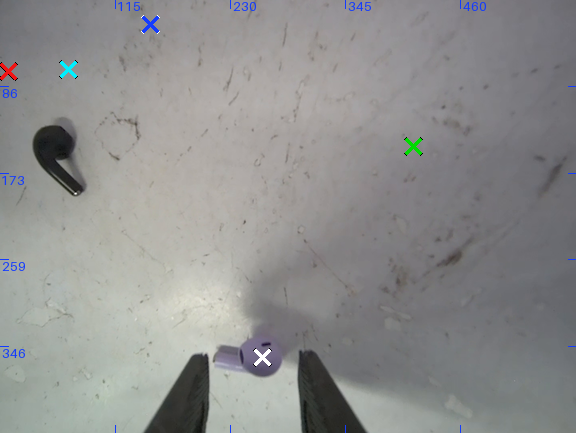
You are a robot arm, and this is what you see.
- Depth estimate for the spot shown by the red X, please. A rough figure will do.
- From the lens, the spot shown by the red X is about 122 mm away.
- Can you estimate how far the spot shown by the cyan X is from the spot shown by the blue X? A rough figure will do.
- In the real scene, the spot shown by the blue X and the spot shown by the cyan X are separated by 49 mm, point to point.
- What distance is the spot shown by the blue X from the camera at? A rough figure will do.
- The spot shown by the blue X has a depth from the camera of 109 mm.
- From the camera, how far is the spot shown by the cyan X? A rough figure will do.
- Relative to the camera, the spot shown by the cyan X sits at a depth of 117 mm.
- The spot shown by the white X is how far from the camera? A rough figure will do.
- The depth at the spot shown by the white X is 109 mm.
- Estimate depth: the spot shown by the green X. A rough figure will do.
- The spot shown by the green X is at a depth of 103 mm.
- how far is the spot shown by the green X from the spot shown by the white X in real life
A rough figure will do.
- Between the spot shown by the white X and the spot shown by the green X, the distance is 94 mm.
